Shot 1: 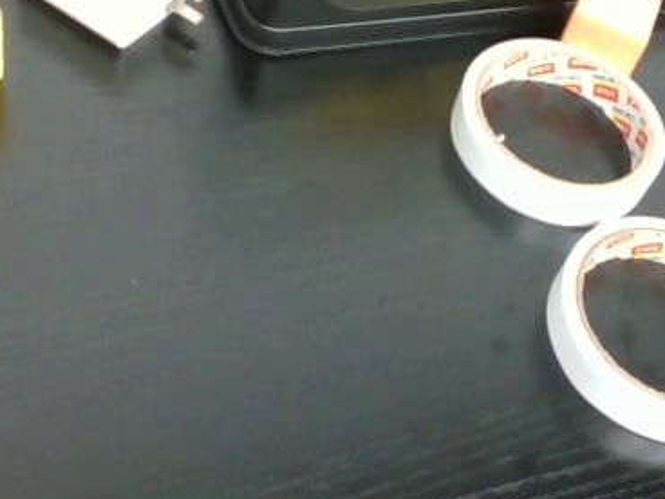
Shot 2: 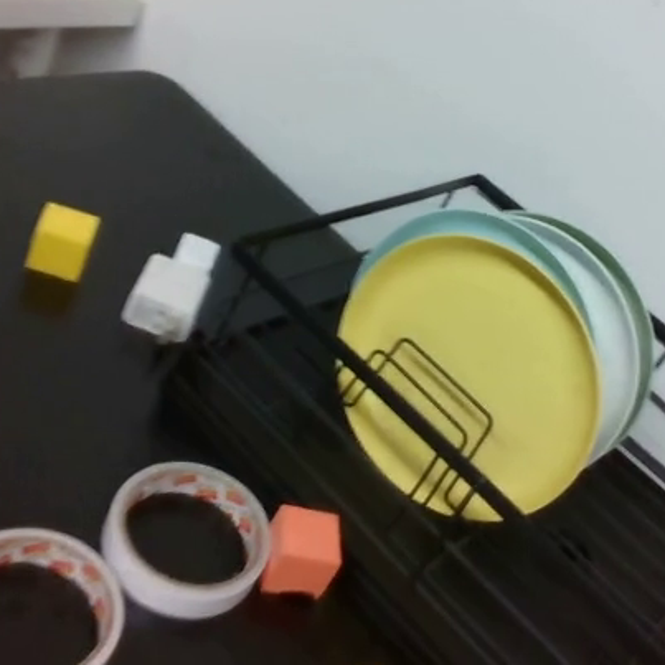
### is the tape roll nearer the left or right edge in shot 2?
Left

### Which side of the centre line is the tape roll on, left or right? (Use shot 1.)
Right

